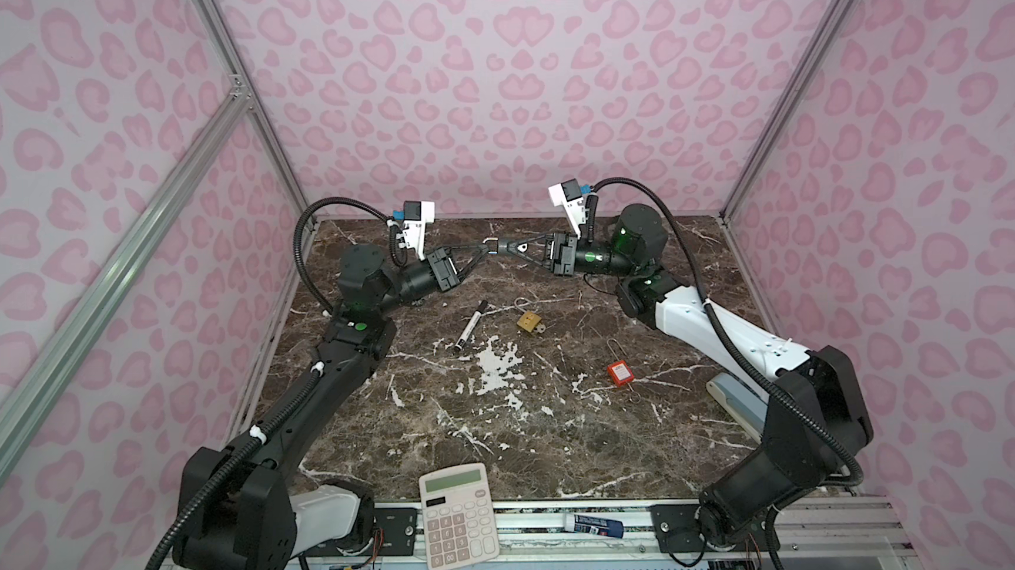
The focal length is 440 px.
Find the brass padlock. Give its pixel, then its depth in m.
(529, 320), 1.001 m
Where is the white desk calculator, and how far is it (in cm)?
(459, 528), 73.3 cm
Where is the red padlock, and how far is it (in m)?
(620, 372), 0.919 m
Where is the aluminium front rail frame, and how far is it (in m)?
(863, 540), 0.740 m
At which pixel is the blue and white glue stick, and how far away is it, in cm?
(586, 525), 73.3 cm
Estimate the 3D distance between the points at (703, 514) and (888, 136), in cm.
72.1
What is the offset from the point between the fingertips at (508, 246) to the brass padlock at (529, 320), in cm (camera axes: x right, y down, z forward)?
5.8, 16.4, 30.4
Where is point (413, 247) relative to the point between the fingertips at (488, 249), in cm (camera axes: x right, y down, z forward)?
-11.3, -0.2, -3.1
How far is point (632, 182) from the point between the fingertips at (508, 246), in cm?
22.9
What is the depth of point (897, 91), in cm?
75.9
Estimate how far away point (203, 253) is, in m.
0.858
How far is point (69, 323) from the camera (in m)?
0.563
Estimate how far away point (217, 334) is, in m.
0.894
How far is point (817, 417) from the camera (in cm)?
44.5
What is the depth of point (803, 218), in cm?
99.2
